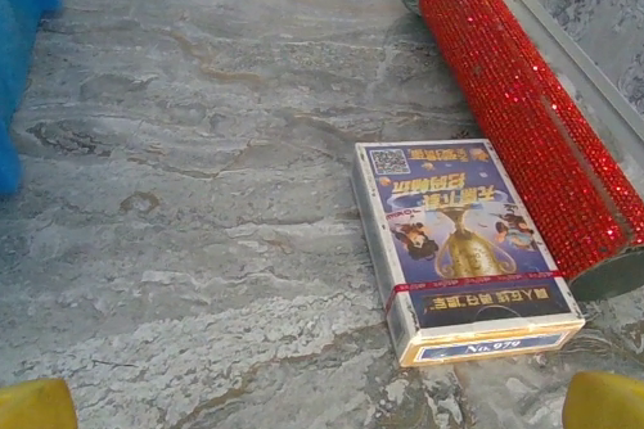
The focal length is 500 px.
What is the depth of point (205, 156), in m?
0.220
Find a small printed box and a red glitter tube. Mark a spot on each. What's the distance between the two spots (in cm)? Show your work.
Small printed box: at (472, 284), depth ~ 16.7 cm
Red glitter tube: at (609, 245), depth ~ 16.2 cm
Offset in the image plane ~ 4.6 cm
Depth offset = 16.7 - 16.2 = 0.5 cm
Total distance = sqrt(offset in the image plane**2 + depth offset**2) = sqrt(4.6**2 + 0.5**2) = 4.6 cm
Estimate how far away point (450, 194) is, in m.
0.193
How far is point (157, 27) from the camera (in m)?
0.282
